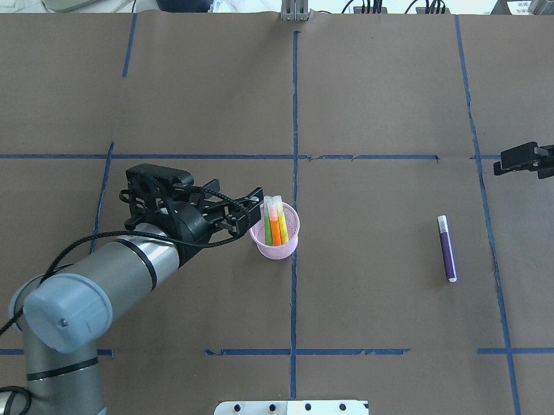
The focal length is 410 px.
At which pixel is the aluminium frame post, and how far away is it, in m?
(293, 7), 0.992 m
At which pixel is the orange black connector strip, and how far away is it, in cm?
(363, 9), 113.2 cm
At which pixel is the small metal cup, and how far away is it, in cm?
(541, 4), 107.3 cm
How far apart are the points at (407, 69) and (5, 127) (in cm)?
92.7
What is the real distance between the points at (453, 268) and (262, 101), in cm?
54.8
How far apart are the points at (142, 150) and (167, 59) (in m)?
0.247
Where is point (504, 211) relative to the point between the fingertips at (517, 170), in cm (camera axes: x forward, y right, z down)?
15.4, 5.1, 7.1
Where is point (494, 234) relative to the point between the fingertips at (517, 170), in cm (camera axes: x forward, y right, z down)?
13.6, 2.3, 11.7
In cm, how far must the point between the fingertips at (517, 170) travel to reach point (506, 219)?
18.1
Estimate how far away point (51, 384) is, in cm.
45.6
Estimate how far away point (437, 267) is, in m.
0.818
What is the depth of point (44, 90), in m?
0.951
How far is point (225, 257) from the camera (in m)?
0.819
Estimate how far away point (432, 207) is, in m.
0.859
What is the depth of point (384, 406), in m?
0.725
